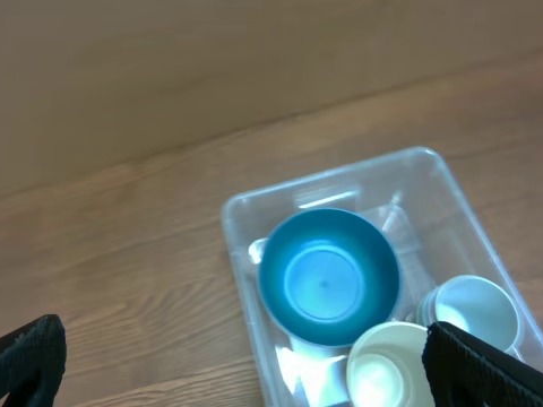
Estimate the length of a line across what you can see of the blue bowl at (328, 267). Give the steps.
True size ≈ 16.9 cm
Edges: (271, 314), (385, 237)
Size in the image = √((385 − 271)² + (314 − 237)²) = 138 px
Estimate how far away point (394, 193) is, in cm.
53.0
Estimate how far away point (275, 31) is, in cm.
49.9
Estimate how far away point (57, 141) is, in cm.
57.7
